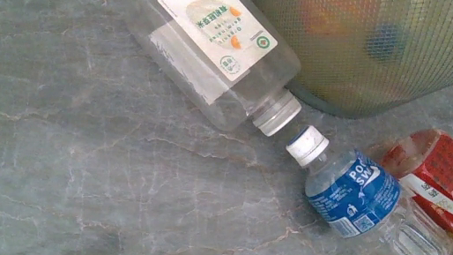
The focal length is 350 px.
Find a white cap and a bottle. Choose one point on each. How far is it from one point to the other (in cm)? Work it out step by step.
White cap: pixel (306, 147), depth: about 28.4 cm
Bottle: pixel (362, 201), depth: about 26.7 cm
Gap across the image: about 5.7 cm
Depth gap = 28.4 - 26.7 = 1.7 cm
Straight-line distance = sqrt(gap across the image^2 + depth gap^2) = sqrt(5.7^2 + 1.7^2) = 5.9 cm
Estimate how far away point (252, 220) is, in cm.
29.8
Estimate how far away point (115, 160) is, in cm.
27.9
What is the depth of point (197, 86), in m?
0.287
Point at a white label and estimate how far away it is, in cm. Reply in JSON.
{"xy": [210, 13], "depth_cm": 27.8}
